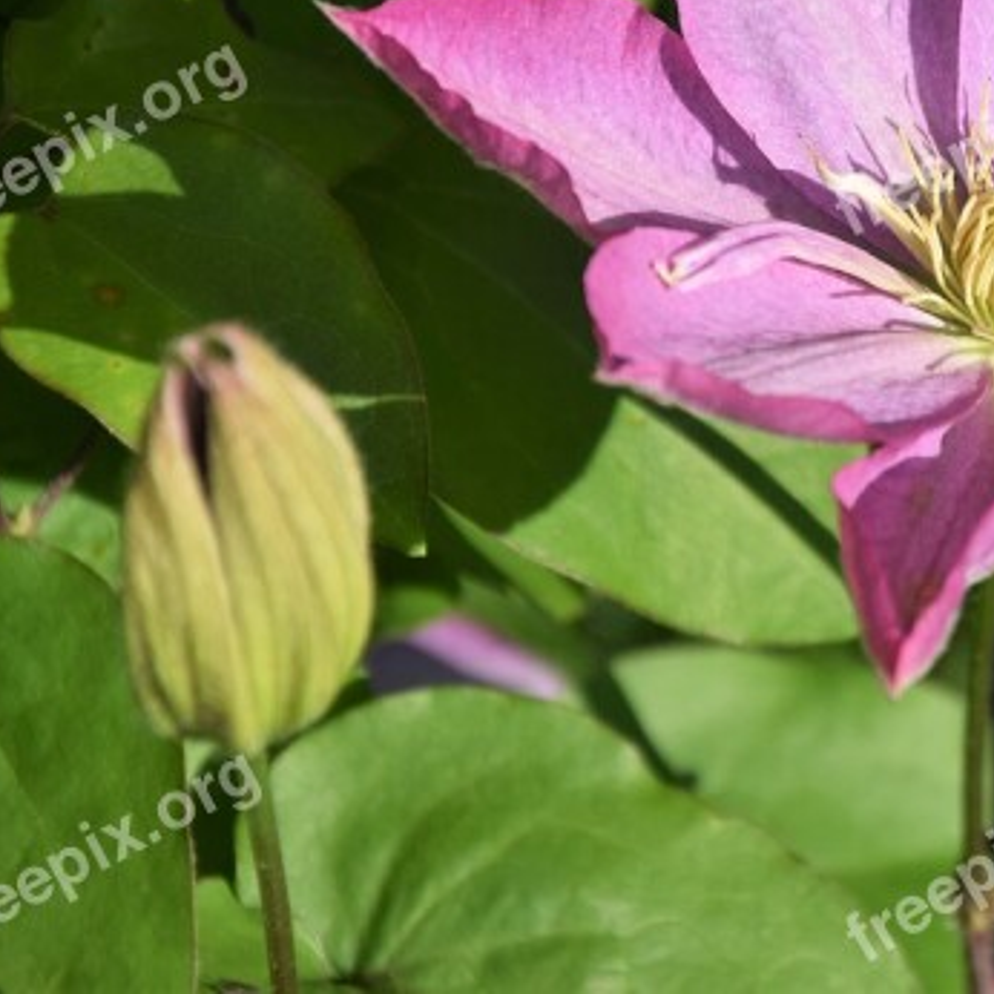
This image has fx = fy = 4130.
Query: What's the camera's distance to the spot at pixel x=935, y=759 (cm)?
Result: 53.2 centimeters
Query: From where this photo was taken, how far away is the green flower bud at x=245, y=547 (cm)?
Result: 35.5 centimeters
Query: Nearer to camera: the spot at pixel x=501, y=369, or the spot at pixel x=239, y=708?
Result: The spot at pixel x=239, y=708
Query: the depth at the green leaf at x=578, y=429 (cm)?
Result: 43.1 centimeters
